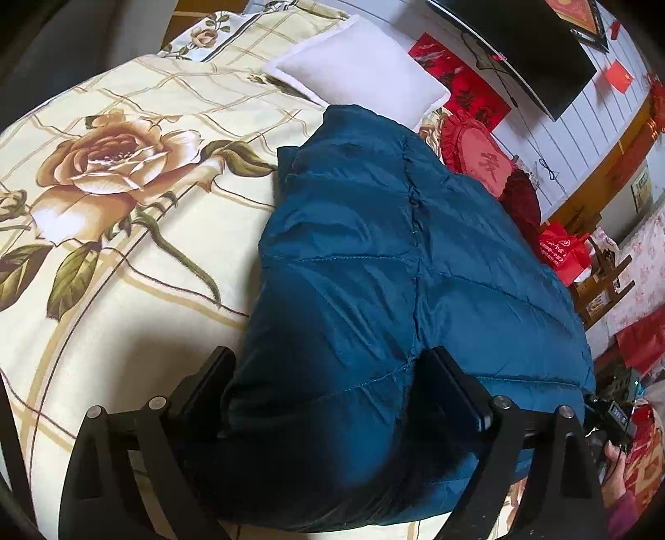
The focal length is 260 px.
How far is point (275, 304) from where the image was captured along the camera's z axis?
9.9 centimetres

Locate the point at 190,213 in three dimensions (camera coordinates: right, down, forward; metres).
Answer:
(-0.096, -0.044, 0.149)

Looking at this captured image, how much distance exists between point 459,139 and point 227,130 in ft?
2.99

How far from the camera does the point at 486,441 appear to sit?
55 mm

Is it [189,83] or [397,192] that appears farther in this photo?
[189,83]

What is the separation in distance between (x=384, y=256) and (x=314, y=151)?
91 millimetres

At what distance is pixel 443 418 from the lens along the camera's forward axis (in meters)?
0.09

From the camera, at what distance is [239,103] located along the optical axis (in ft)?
0.96

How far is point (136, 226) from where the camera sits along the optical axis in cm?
11.8

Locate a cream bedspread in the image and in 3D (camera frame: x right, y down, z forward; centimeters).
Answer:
(145,258), at (-10.6, -1.2, 11.6)

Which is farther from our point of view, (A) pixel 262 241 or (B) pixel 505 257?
(B) pixel 505 257

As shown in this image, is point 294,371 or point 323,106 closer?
point 294,371

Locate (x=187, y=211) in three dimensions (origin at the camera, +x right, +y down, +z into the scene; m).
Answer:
(-0.098, -0.045, 0.148)

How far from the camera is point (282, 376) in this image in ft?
0.27

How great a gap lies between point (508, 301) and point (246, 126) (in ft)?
0.98

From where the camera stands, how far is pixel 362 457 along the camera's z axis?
73mm

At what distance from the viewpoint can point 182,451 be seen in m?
0.06

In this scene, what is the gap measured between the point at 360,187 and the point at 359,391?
4.43 inches

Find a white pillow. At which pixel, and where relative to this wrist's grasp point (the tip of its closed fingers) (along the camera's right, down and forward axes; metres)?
[366,70], offset (0.080, -0.529, 0.322)
